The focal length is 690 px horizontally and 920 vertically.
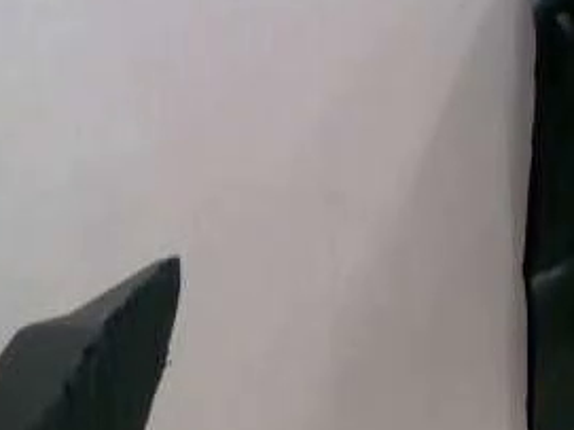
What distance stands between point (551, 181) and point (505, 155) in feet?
0.23

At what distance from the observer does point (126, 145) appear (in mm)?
511

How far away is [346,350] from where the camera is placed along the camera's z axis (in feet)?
1.72

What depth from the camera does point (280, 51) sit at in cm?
49.3

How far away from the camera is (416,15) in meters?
0.48

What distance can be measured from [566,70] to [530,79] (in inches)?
2.76

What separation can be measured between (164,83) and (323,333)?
0.18 meters

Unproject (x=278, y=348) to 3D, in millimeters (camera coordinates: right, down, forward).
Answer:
(-4, 78, 528)

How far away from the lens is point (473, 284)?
0.51 meters

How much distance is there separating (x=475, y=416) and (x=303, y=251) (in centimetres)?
17.0

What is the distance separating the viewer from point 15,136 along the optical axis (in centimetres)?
51.5

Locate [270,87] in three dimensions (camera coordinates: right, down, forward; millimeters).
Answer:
(-9, -66, 498)

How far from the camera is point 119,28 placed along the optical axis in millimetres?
498

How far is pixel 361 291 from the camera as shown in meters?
0.52

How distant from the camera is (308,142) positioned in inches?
19.76

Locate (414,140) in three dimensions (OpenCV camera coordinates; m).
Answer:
(0.095, -0.040, 0.496)

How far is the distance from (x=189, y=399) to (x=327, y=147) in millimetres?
184
